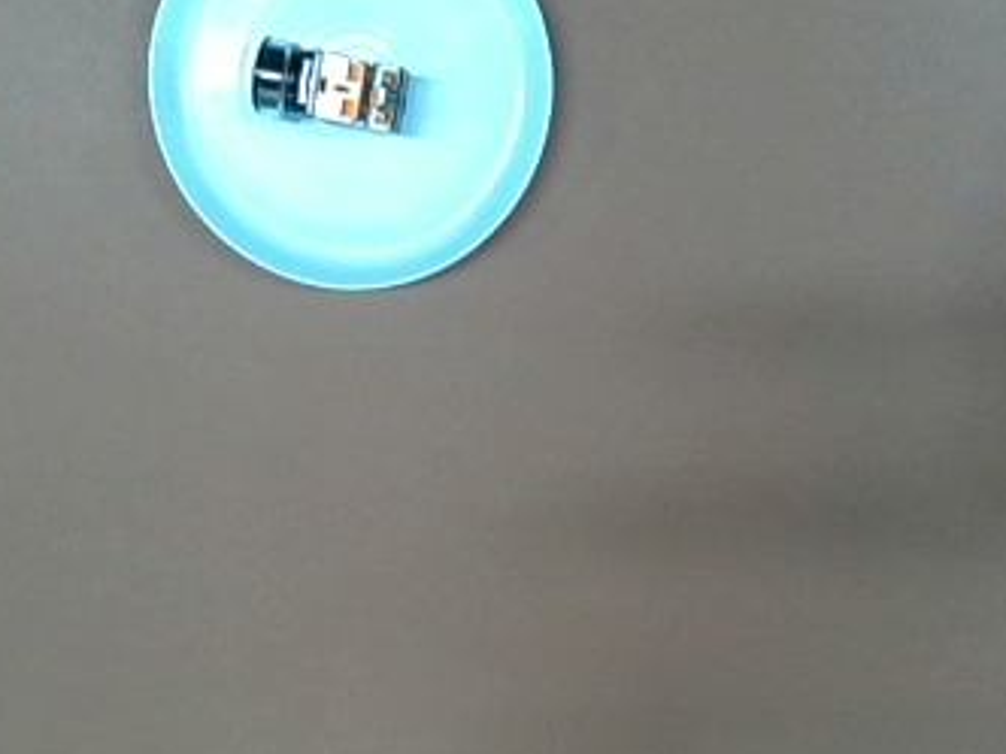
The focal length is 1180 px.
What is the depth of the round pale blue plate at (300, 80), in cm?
54.0
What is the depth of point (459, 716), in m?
0.626
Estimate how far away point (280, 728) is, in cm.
62.9
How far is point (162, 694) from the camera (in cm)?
62.4
